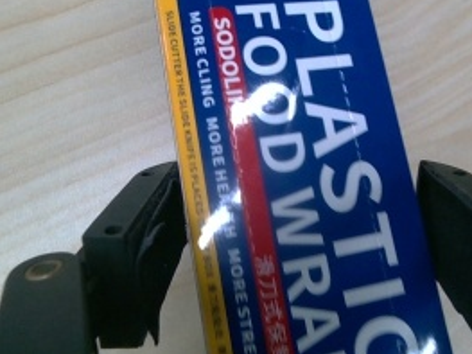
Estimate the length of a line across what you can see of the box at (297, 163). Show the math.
Actual size ≈ 4.9 cm
Endpoints: (181, 183), (402, 145)
Size in the image = √((402 − 181)² + (183 − 145)²) = 224 px
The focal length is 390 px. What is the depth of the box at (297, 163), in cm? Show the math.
Distance from the camera = focal length × actual size ÷ size in the image = 390 × 4.9 ÷ 224 = 8.5 cm
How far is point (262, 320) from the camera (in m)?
0.078
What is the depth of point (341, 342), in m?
0.079
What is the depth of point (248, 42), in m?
0.087
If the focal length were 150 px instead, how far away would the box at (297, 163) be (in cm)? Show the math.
Distance from the camera = focal length × actual size ÷ size in the image = 150 × 4.9 ÷ 224 = 3.3 cm
